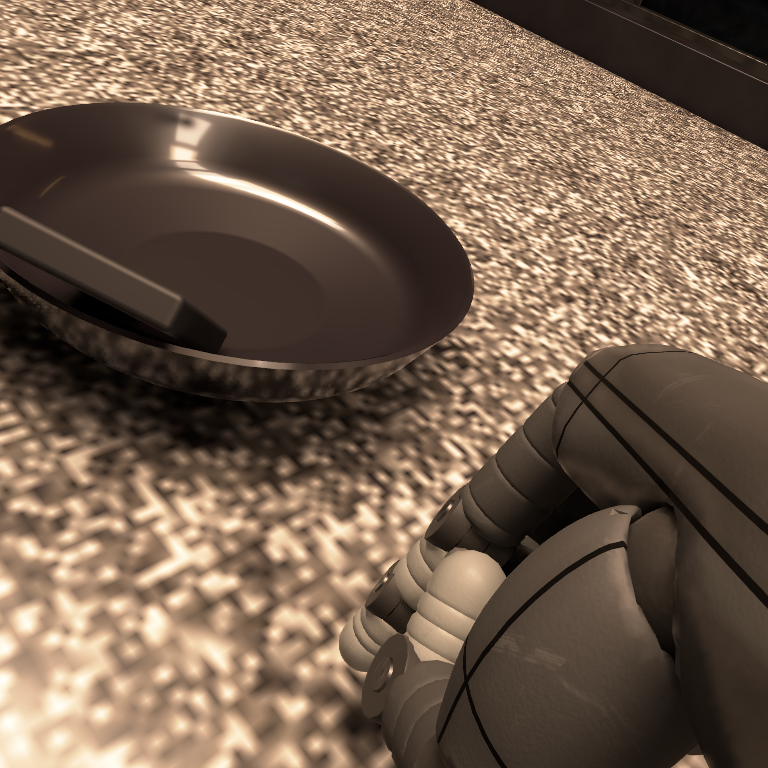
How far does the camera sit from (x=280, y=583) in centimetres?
17.9

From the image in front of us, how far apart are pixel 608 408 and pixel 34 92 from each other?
0.36m

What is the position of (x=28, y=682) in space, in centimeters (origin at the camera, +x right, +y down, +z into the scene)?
(-7.2, 6.0, 14.4)

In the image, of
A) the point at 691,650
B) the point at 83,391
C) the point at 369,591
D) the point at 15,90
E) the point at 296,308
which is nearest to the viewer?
the point at 691,650

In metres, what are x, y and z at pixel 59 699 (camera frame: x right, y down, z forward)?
(-0.065, 0.064, 0.143)

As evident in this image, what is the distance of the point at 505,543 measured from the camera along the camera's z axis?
12.7 centimetres

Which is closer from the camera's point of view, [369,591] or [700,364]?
[700,364]

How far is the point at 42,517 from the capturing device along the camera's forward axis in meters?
0.17

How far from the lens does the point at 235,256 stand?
0.28m

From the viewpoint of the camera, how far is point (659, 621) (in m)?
0.07

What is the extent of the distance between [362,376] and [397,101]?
0.38m

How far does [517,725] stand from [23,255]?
0.15m

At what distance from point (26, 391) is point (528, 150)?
42.6 cm

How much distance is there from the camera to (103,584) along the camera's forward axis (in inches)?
6.49

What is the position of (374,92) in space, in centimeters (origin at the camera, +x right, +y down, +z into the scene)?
(-0.7, -21.6, 52.7)

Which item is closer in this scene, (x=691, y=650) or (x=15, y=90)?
(x=691, y=650)

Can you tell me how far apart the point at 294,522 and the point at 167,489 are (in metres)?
0.04

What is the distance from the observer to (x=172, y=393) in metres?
0.22

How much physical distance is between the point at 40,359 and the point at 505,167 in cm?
35.6

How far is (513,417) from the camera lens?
0.26m

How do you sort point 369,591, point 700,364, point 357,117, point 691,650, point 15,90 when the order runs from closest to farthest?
point 691,650, point 700,364, point 369,591, point 15,90, point 357,117

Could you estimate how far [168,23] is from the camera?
50.8 centimetres

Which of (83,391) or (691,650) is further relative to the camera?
(83,391)
